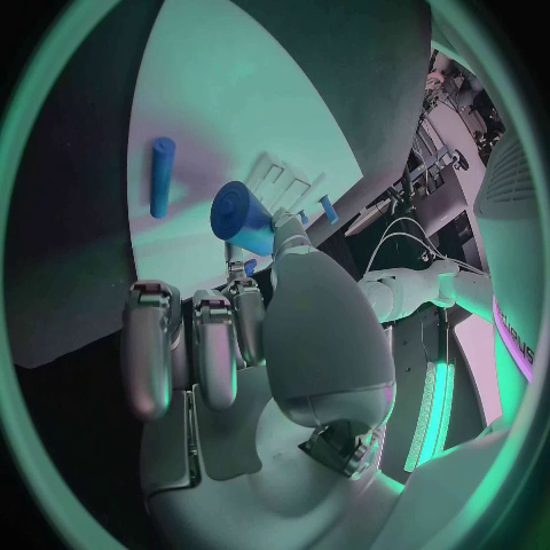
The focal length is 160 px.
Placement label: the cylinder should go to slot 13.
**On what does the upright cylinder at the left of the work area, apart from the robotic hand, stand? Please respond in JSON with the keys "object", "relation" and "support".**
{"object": "upright cylinder", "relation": "on", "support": "pale tabletop"}

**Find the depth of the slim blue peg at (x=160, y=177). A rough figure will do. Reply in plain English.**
The distance between the lens and the slim blue peg at (x=160, y=177) is 73 millimeters.

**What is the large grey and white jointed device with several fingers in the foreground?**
A robotic hand

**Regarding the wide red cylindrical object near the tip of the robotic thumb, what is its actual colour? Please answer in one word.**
Blue

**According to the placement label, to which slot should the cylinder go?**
Slot 13

